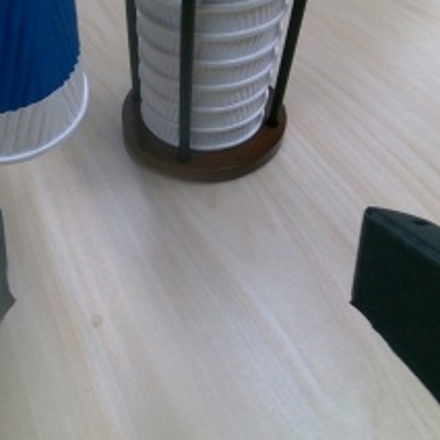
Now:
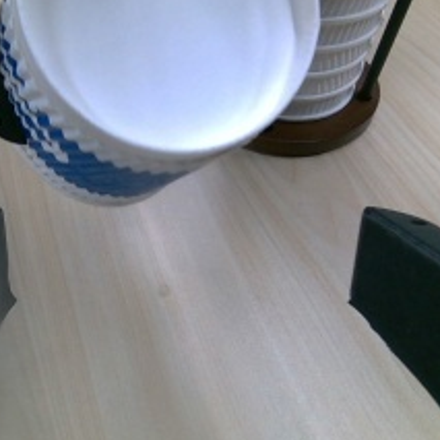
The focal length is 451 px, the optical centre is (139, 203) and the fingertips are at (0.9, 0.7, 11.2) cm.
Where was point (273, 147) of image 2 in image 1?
[194, 175]
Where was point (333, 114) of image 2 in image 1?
[245, 141]
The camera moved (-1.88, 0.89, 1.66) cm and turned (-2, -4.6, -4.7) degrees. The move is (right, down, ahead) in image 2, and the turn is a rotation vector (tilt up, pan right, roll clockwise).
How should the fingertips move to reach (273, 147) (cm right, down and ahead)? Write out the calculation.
Match in image 1: (194, 175)
Lens distortion: small
Without the rotation = (194, 175) rotated by (2, 4.6, 4.7) degrees = (234, 165)
Parallax in x = 234 − 273 = -39 px
Pixels from centre = 234 − 139 = 95 px
Depth = (focal length × move right − pixels from centre × move ahead) ÷ parallax = (451 × (-1.88) − 95 × 1.66) ÷ (-39) = (-847.88 − 157.7) ÷ (-39) = -1005.58 ÷ (-39) = 25.8 cm
Right of the camera = (x − centre x) × depth ÷ focal length = (273 − 139) × 25.8 ÷ 451 = 7.7 cm
Down from the camera = (y − centre y) × depth ÷ focal length = (147 − 203) × 25.8 ÷ 451 = -3.2 cm
From the fingertips = (right, down, depth) − fingertips = (7.7, -3.2, 25.8) − (0.9, 0.7, 11.2) = (6.8, -3.9, 14.6) cm
Between the fingers? no
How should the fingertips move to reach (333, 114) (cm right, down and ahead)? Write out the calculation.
Match in image 1: (245, 141)
Lens distortion: small
Without the rotation = (245, 141) rotated by (2, 4.6, 4.7) degrees = (290, 134)
Parallax in x = 290 − 333 = -43 px
Pixels from centre = 290 − 139 = 151 px
Depth = (focal length × move right − pixels from centre × move ahead) ÷ parallax = (451 × (-1.88) − 151 × 1.66) ÷ (-43) = (-847.88 − 250.66) ÷ (-43) = -1098.54 ÷ (-43) = 25.5 cm
Right of the camera = (x − centre x) × depth ÷ focal length = (333 − 139) × 25.5 ÷ 451 = 11.0 cm
Down from the camera = (y − centre y) × depth ÷ focal length = (114 − 203) × 25.5 ÷ 451 = -5.0 cm
From the fingertips = (right, down, depth) − fingertips = (11.0, -5.0, 25.5) − (0.9, 0.7, 11.2) = (10.1, -5.7, 14.3) cm
Between the fingers? no
